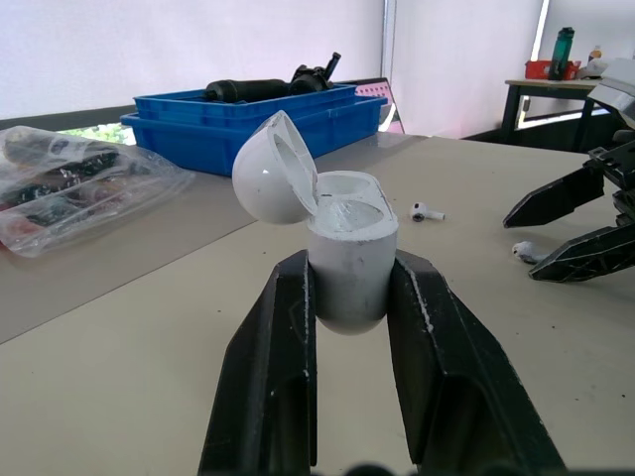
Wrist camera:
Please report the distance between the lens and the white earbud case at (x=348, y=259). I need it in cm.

Roughly 7.8 cm from the viewpoint.

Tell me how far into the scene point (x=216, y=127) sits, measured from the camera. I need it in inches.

The depth is 16.9 in.

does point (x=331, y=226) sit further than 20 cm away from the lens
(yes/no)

no

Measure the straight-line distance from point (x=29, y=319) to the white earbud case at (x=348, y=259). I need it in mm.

The distance is about 215 mm.

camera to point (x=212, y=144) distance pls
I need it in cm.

43.9 cm from the camera.

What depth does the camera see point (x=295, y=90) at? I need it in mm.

Approximately 566 mm.

